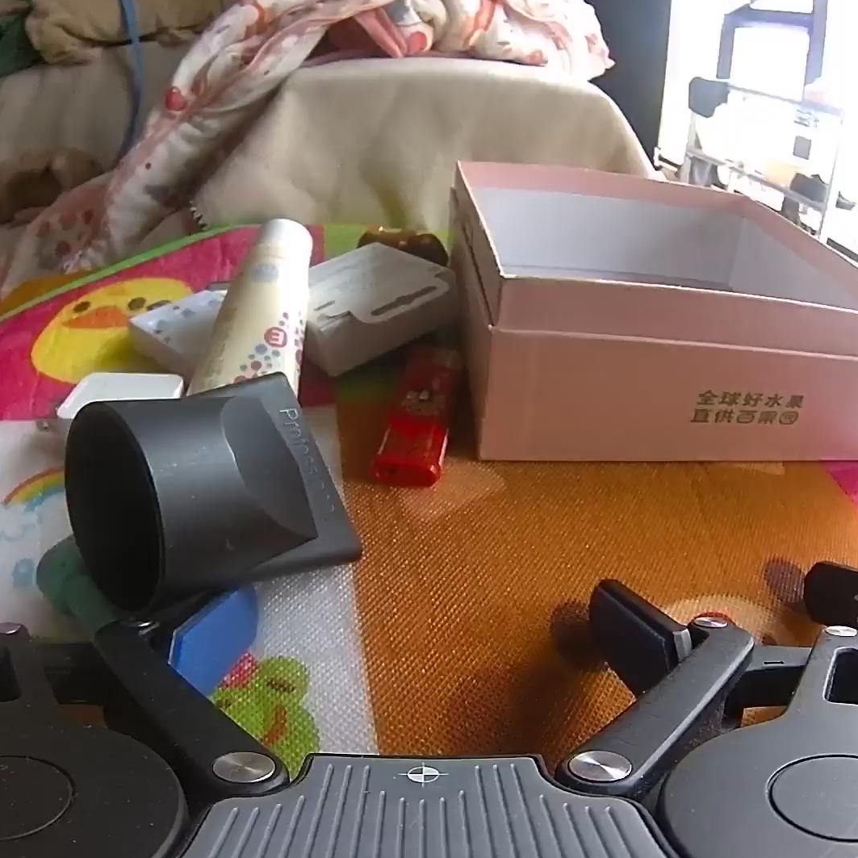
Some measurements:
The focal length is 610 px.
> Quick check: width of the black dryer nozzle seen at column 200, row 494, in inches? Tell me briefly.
The estimated width of the black dryer nozzle seen at column 200, row 494 is 1.7 inches.
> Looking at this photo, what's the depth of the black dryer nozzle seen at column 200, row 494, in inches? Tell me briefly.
The depth of the black dryer nozzle seen at column 200, row 494 is 4.6 inches.
